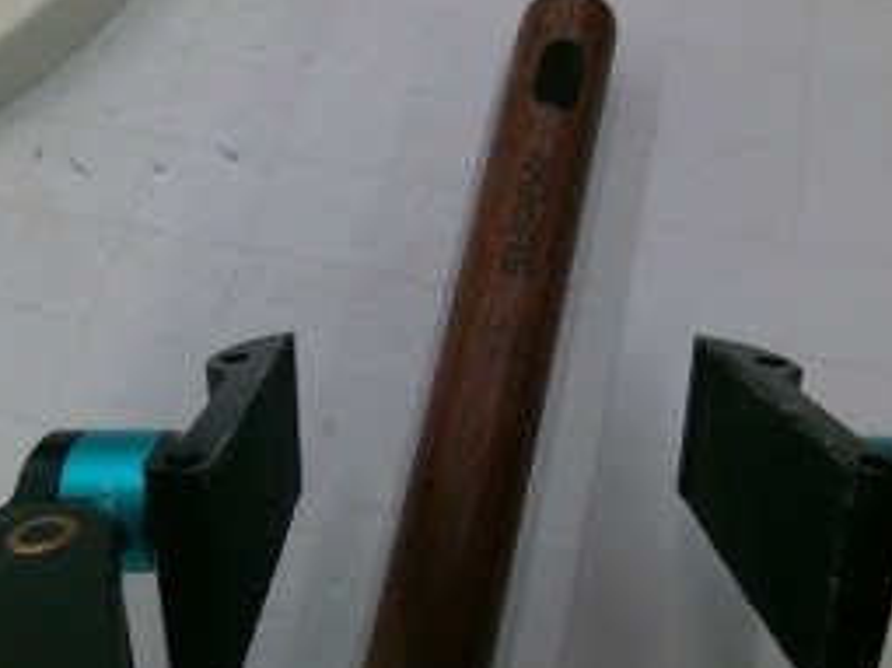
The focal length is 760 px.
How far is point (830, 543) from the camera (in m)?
0.070
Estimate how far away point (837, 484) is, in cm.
6.9
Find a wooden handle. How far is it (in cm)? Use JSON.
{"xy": [491, 389], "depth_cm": 11.3}
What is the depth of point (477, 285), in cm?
11.8
